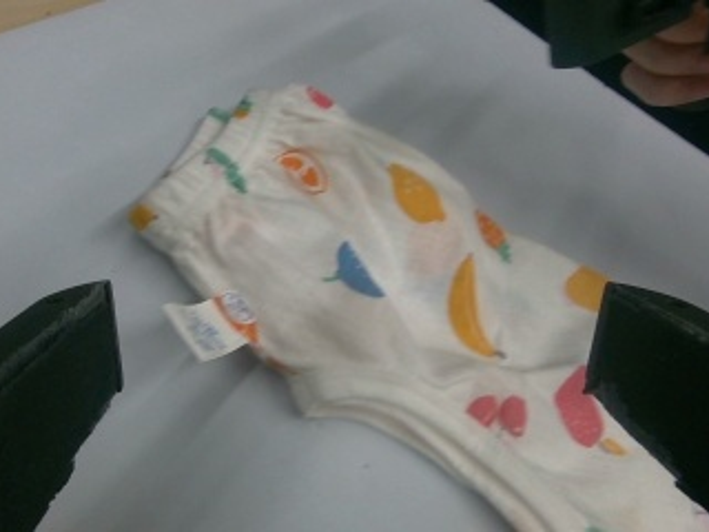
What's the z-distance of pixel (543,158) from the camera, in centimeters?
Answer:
32.2 centimeters.
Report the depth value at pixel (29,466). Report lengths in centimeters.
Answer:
5.8 centimeters.
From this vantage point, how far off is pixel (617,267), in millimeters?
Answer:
290 millimeters.
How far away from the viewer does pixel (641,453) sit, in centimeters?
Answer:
22.5 centimeters.
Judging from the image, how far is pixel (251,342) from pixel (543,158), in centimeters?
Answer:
24.1 centimeters.
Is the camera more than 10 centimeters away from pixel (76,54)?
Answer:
Yes.
